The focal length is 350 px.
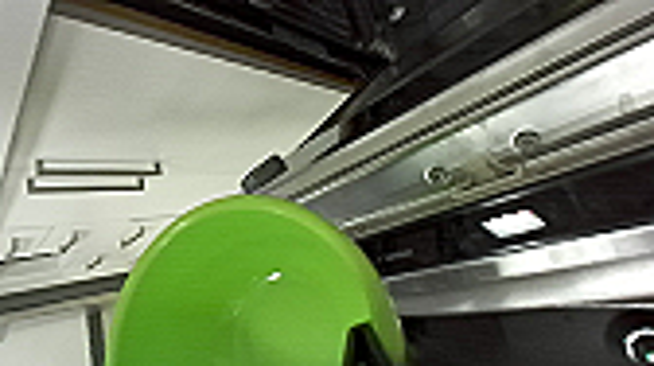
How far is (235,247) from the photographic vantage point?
172 mm

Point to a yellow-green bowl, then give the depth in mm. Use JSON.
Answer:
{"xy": [247, 293], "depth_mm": 187}

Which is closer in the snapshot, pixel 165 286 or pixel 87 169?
pixel 165 286

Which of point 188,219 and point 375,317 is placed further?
point 188,219

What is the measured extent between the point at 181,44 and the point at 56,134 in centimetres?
28.8

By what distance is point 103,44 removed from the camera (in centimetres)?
42.6

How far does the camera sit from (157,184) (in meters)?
0.91

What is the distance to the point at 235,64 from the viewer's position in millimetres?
537

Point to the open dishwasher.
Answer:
[508,126]

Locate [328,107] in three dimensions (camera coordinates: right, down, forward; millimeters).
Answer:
(6, -161, 748)

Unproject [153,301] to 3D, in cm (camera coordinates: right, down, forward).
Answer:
(-8.2, 5.7, 16.8)

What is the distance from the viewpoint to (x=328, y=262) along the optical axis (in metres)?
0.16

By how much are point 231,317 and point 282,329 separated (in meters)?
0.03

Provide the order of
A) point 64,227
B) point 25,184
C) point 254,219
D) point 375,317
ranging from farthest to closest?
point 64,227 → point 25,184 → point 254,219 → point 375,317

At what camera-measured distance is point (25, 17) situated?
0.32 m

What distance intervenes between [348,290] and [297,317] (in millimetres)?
34

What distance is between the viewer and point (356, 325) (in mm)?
138

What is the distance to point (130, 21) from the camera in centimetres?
41.5

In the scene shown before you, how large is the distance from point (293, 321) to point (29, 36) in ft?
1.27
